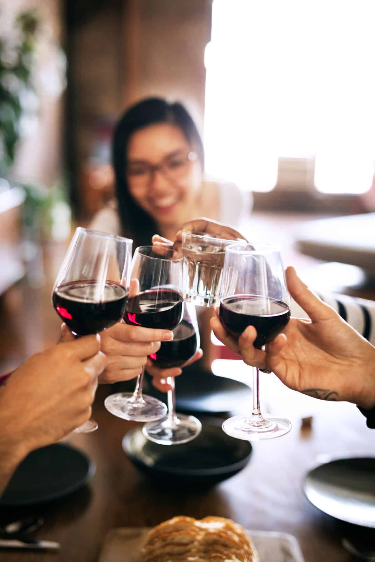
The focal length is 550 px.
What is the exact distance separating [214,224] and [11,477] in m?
0.56

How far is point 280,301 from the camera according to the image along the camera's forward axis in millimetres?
723

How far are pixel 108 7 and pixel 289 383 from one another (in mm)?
7237

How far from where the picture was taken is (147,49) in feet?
21.4

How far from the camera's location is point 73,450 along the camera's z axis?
104 cm

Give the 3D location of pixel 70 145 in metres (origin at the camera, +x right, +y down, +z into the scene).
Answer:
(-1.57, -1.82, 7.41)

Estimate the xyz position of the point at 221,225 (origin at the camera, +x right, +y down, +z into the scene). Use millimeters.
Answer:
(57, -93, 919)

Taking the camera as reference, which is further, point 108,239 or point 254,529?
point 254,529

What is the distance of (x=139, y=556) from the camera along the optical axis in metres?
0.74

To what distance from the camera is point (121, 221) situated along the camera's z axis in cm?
210

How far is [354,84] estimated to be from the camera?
793 centimetres

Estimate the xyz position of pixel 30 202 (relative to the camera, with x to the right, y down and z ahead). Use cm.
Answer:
(-128, -64, 449)

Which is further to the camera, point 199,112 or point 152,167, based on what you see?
point 199,112

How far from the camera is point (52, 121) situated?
6633 millimetres

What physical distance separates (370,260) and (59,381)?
108 inches

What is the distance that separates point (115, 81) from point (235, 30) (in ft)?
5.42

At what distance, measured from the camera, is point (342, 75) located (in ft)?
26.0

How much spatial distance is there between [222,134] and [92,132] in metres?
1.80

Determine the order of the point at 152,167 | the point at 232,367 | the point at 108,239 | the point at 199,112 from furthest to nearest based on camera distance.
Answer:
the point at 199,112
the point at 152,167
the point at 232,367
the point at 108,239

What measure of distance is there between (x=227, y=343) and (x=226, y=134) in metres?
7.31

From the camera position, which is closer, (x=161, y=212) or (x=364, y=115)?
(x=161, y=212)

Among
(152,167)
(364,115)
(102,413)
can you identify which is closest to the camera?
(102,413)

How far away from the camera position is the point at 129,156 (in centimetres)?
195
